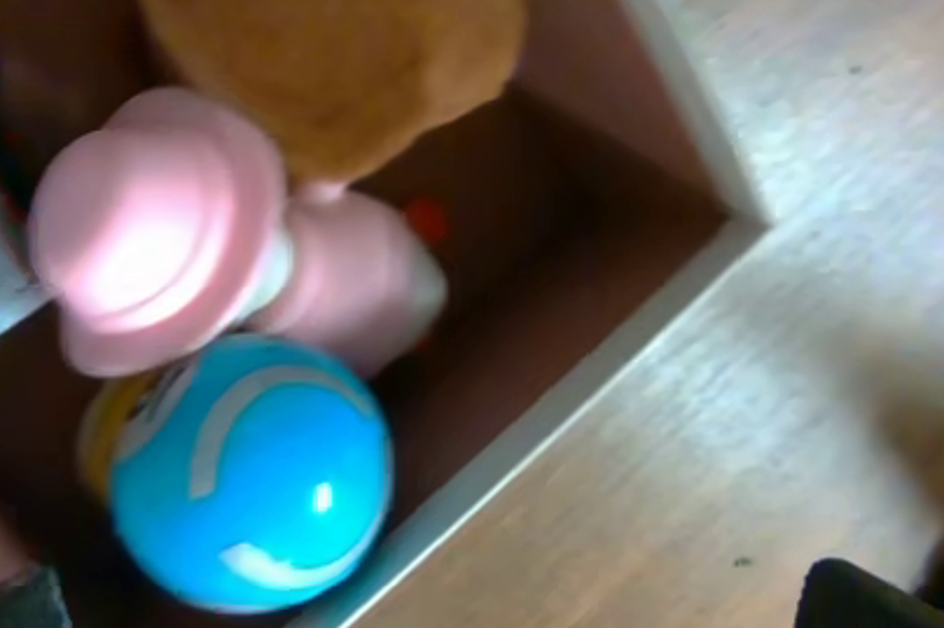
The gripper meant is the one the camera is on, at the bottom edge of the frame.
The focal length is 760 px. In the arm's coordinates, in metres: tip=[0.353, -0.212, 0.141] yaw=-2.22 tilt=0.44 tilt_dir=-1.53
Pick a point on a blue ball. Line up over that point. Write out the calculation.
Blue ball: pixel (255, 454)
Where the gripper would land: (334, 453)
Gap right in the picture ≈ -0.015 m
Gap up in the picture ≈ 0.001 m
Picture right, in the arm's axes = (cos(yaw), sin(yaw)) = (cos(-2.22), sin(-2.22)) = (-0.605, -0.797)
Picture up, in the arm's axes = (-sin(yaw), cos(yaw)) = (0.797, -0.605)
Move = gap right * picture right + gap up * picture up = -0.015 * (-0.605, -0.797) + 0.001 * (0.797, -0.605) = (0.010, 0.011) m
Target = tip + move = (0.353, -0.212) + (0.010, 0.011) = (0.363, -0.201) m
Length of the move = sqrt(0.010^2 + 0.011^2) = 0.015 m
Lined up before the move (within 0.02 m)? 0.015 < 0.02, so yes
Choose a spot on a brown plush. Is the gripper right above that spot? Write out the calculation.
Brown plush: pixel (337, 17)
Where the gripper would land: (334, 453)
Gap right in the picture ≈ 0.005 m
Gap up in the picture ≈ 0.086 m
Picture right, in the arm's axes = (cos(yaw), sin(yaw)) = (cos(-2.22), sin(-2.22)) = (-0.605, -0.797)
Picture up, in the arm's axes = (-sin(yaw), cos(yaw)) = (0.797, -0.605)
Move = gap right * picture right + gap up * picture up = 0.005 * (-0.605, -0.797) + 0.086 * (0.797, -0.605) = (0.066, -0.056) m
Target = tip + move = (0.353, -0.212) + (0.066, -0.056) = (0.419, -0.268) m
Length of the move = sqrt(0.066^2 + (-0.056)^2) = 0.087 m
Lined up (within 0.02 m)? 0.087 >= 0.02, so no
